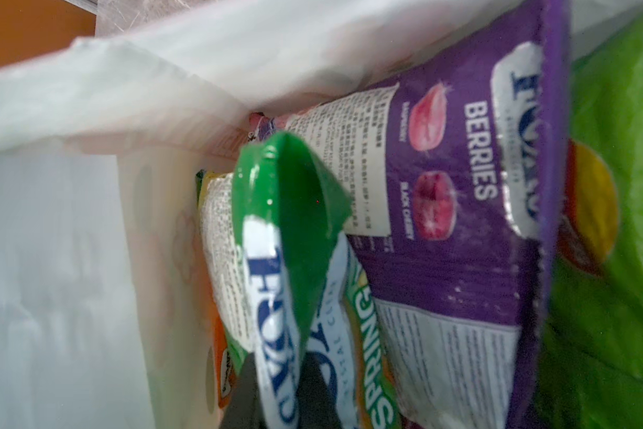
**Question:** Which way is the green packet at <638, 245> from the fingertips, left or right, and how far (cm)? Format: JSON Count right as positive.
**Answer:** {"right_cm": 7.5}

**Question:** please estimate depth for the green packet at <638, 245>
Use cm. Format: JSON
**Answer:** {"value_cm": 7.3}

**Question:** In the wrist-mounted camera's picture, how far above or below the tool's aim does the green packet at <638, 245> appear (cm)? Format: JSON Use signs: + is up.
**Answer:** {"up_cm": 4.1}

